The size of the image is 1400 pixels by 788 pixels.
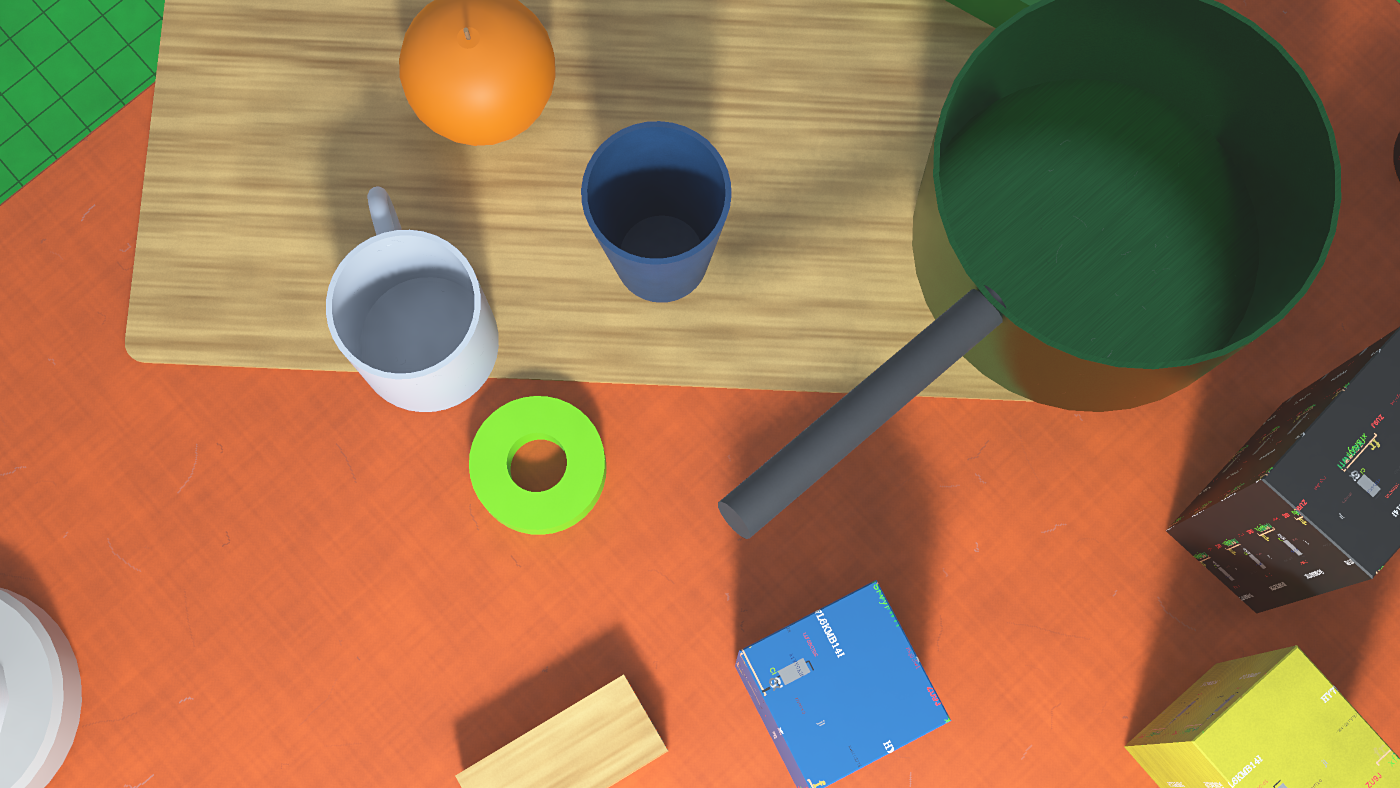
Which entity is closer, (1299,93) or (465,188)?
(1299,93)

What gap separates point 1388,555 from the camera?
2.535ft

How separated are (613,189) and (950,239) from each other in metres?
0.179

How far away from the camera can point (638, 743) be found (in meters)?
0.889

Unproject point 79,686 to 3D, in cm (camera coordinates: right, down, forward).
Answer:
(-32.4, 15.3, 92.0)

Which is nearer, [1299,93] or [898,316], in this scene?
[1299,93]

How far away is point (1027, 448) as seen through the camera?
0.953 metres

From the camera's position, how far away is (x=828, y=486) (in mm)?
949

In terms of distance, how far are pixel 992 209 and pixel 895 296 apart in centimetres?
7.3

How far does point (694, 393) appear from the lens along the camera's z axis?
0.960m

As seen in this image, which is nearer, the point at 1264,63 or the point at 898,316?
the point at 1264,63

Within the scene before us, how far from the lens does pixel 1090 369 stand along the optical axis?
0.858m

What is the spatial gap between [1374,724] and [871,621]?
300mm

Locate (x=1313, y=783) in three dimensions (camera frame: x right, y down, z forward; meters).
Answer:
(0.274, 0.174, 0.787)

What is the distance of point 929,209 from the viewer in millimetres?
889

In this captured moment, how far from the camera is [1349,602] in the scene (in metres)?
0.935

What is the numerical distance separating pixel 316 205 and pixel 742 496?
33.1cm
